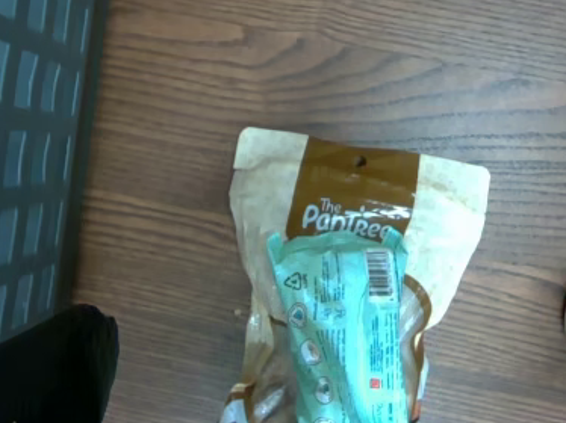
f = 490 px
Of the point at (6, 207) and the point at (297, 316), the point at (297, 316) is lower.
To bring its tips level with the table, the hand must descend 22.2 centimeters.
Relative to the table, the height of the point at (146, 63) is 0.0 centimeters.
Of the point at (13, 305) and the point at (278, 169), the point at (278, 169) is lower.
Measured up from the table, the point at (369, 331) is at 5.9 centimeters.
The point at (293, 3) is 0.0 centimeters above the table.
